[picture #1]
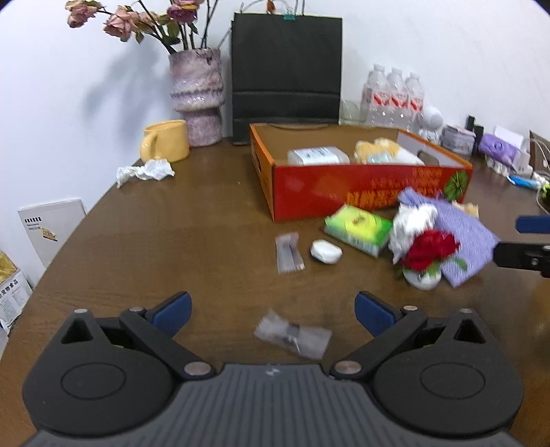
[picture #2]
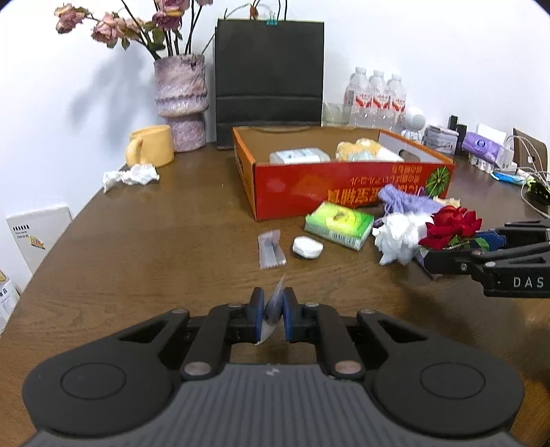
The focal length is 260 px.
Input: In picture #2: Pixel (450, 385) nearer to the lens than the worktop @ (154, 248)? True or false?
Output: True.
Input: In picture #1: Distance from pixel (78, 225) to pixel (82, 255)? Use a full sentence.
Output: Taking depth into account, pixel (82, 255) and pixel (78, 225) are 9 centimeters apart.
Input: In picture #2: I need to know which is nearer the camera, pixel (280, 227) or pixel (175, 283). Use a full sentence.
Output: Comparing pixel (280, 227) with pixel (175, 283), the nearer to the camera is pixel (175, 283).
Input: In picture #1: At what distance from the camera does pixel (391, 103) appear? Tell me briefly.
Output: The z-distance from the camera to pixel (391, 103) is 62 centimeters.
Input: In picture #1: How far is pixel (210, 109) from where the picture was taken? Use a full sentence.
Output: Seen from the camera, pixel (210, 109) lies at a depth of 55 centimeters.
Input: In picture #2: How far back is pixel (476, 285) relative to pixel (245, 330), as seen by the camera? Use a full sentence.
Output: How much farther pixel (476, 285) is than pixel (245, 330) from the camera: 12 centimeters.
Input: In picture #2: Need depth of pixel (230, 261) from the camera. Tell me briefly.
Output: By my estimate, pixel (230, 261) is 25 centimeters from the camera.
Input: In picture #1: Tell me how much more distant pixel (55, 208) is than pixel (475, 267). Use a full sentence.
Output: The difference in camera distance, pixel (55, 208) minus pixel (475, 267), is 51 centimeters.
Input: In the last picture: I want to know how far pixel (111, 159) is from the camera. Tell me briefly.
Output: From the lens, pixel (111, 159) is about 66 centimeters away.
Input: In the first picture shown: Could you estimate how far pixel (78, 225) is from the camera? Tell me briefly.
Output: Looking through the camera, pixel (78, 225) is about 30 centimeters away.
